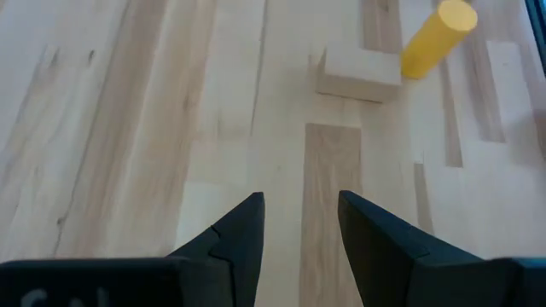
(1) Counting objects from the left edge of the photo, would the yellow cylinder at [452, 21] be counted before the plain wood block at [359, 72]?
Solution: No.
(2) If this photo were flipped top-to-bottom, would the plain wood block at [359, 72] appear to the left or right of the yellow cylinder at [452, 21]?
Solution: Left.
